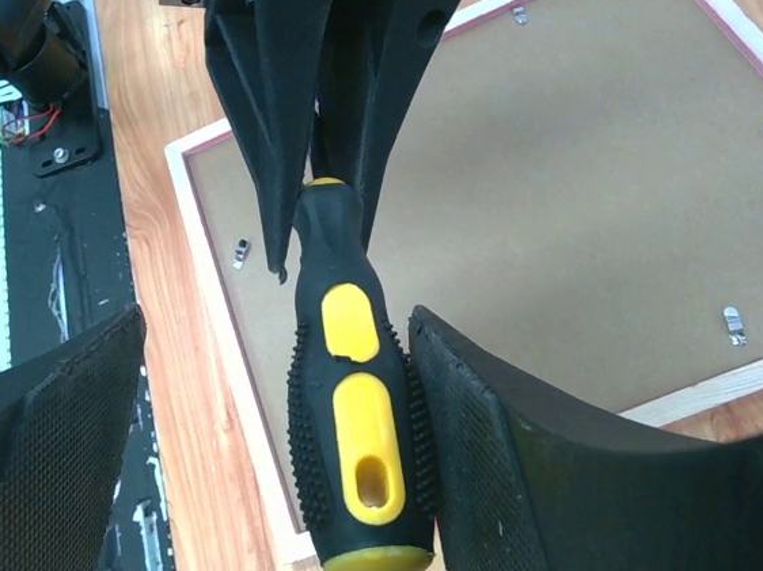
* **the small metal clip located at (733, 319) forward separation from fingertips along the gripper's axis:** 0.111m
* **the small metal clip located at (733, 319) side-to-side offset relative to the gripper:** right 0.270m
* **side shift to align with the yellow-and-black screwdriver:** right 0.018m
